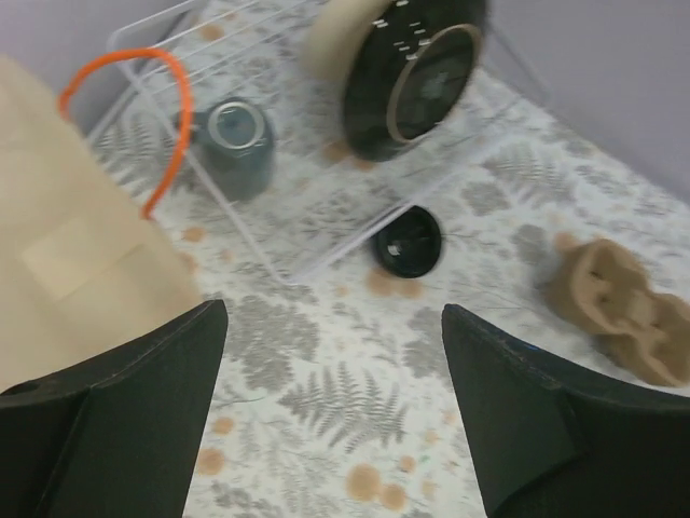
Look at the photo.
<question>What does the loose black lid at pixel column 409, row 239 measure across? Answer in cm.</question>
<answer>Best guess: 9.1 centimeters.</answer>
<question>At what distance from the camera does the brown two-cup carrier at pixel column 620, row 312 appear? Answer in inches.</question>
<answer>Approximately 20.9 inches.</answer>
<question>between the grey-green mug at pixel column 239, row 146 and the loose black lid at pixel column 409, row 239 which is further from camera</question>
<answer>I'd go with the loose black lid.</answer>
